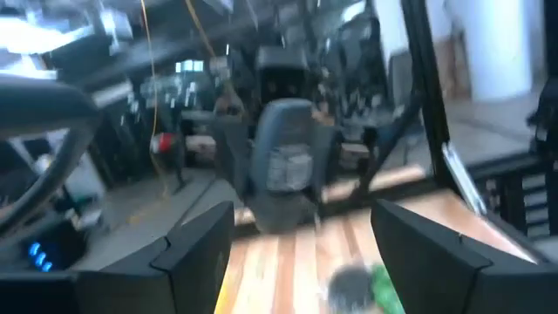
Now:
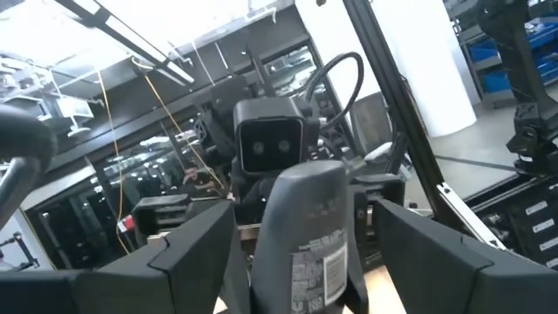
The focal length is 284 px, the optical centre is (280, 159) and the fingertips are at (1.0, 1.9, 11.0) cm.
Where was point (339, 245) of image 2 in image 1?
[301, 153]
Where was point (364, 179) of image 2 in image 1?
[348, 122]
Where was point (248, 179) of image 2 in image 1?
[260, 108]
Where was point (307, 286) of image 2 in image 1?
[277, 173]
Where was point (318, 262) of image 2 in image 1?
[284, 159]
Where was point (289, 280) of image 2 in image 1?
[266, 167]
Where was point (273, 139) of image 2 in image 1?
[284, 82]
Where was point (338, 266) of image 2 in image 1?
[302, 168]
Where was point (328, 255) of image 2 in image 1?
[292, 157]
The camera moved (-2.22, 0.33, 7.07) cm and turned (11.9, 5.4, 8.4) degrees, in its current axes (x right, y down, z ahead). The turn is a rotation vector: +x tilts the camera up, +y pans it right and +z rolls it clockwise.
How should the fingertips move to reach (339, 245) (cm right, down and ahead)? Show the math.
Same point in image 1: (301, 153)
Lens distortion: small
Corrected for the turn = (301, 153) rotated by (-11.9, -5.4, -8.4) degrees = (278, 211)
Parallax in x = 278 - 339 = -61 px
Pixels from centre = 278 - 280 = -2 px
Depth = (focal length × move right - pixels from centre × move ahead) / parallax = (284 × (-2.22) - (-2) × 7.07) / (-61) = (-630.48 - (-14.14)) / (-61) = -616.34 / (-61) = 10.1 cm
Right of the camera = (x - centre x) × depth / focal length = (339 - 280) × 10.1 / 284 = 2.1 cm
Down from the camera = (y - centre y) × depth / focal length = (245 - 159) × 10.1 / 284 = 3.1 cm
Offset = (right, down, depth) - fingertips = (2.1, 3.1, 10.1) - (1.0, 1.9, 11.0) = (1.1, 1.2, -0.9) cm
If I closed now, would that point be between the fingertips? yes
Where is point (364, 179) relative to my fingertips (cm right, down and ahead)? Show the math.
Same point in image 1: (348, 122)
Lens distortion: small
Corrected for the turn = (348, 122) rotated by (-11.9, -5.4, -8.4) degrees = (318, 174)
Parallax in x = 318 - 364 = -46 px
Pixels from centre = 318 - 280 = 38 px
Depth = (focal length × move right - pixels from centre × move ahead) / parallax = (284 × (-2.22) - 38 × 7.07) / (-46) = (-630.48 - 268.66) / (-46) = -899.14 / (-46) = 19.5 cm
Right of the camera = (x - centre x) × depth / focal length = (364 - 280) × 19.5 / 284 = 5.8 cm
Down from the camera = (y - centre y) × depth / focal length = (179 - 159) × 19.5 / 284 = 1.4 cm
Offset = (right, down, depth) - fingertips = (5.8, 1.4, 19.5) - (1.0, 1.9, 11.0) = (4.8, -0.5, 8.5) cm
If I closed now, would that point be between the fingertips? no
